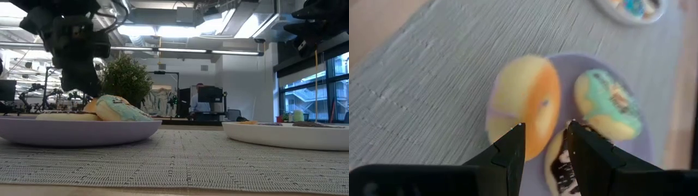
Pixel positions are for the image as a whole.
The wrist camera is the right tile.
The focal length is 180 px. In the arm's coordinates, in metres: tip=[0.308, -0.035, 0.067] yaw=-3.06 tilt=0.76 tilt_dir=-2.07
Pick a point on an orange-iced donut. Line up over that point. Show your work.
Orange-iced donut: pixel (526, 106)
Going straight down, the gripper lands at: (529, 132)
Error right in the image ≈ -0.005 m
Error up in the image ≈ 0.017 m
Image right, in the arm's axes = (cos(yaw), sin(yaw)) = (cos(-3.06), sin(-3.06)) = (-0.997, -0.082)
Image up, in the arm's axes = (-sin(yaw), cos(yaw)) = (0.082, -0.997)
Move = error right * image right + error up * image up = -0.005 * (-0.997, -0.082) + 0.017 * (0.082, -0.997) = (0.006, -0.017) m
Goal = tip + move = (0.308, -0.035) + (0.006, -0.017) = (0.314, -0.052) m
Distance to move = sqrt(0.006^2 + (-0.017)^2) = 0.018 m
Lined up before moving (within 0.02 m)? 0.018 < 0.02, so yes
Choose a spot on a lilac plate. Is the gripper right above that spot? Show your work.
Lilac plate: pixel (646, 142)
Going straight down, the gripper lands at: (529, 132)
Error right in the image ≈ 0.228 m
Error up in the image ≈ -0.004 m
Image right, in the arm's axes = (cos(yaw), sin(yaw)) = (cos(-3.06), sin(-3.06)) = (-0.997, -0.082)
Image up, in the arm's axes = (-sin(yaw), cos(yaw)) = (0.082, -0.997)
Move = error right * image right + error up * image up = 0.228 * (-0.997, -0.082) + (-0.004) * (0.082, -0.997) = (-0.228, -0.015) m
Goal = tip + move = (0.308, -0.035) + (-0.228, -0.015) = (0.080, -0.050) m
Distance to move = sqrt((-0.228)^2 + (-0.015)^2) = 0.228 m
Lined up (within 0.02 m)? 0.228 >= 0.02, so no
